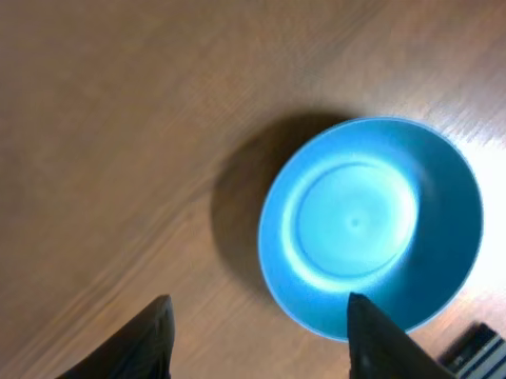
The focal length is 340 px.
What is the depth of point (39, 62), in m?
0.291
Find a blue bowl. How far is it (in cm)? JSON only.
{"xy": [372, 219], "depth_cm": 33.5}
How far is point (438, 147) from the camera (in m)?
0.286
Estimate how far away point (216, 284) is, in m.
0.339
